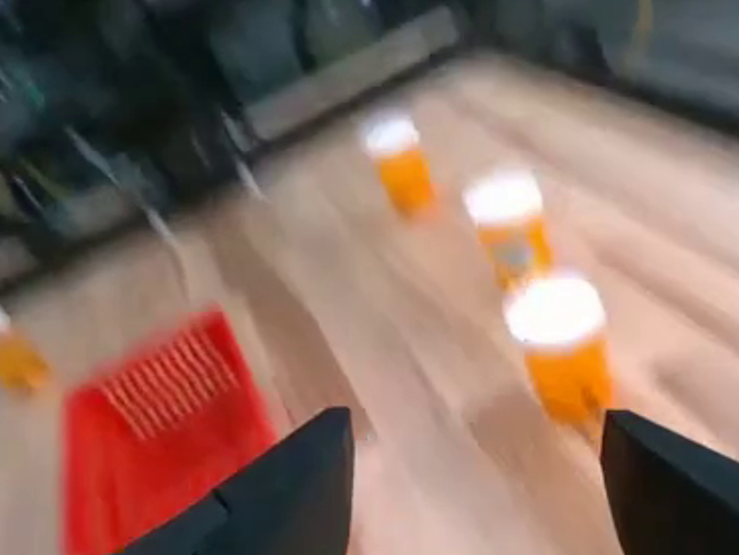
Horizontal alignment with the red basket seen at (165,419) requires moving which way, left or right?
left
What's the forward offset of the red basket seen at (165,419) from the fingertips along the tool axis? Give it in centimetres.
29.3 cm
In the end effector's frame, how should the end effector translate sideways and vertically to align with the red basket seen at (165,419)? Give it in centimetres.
18.6 cm left / 16.1 cm down
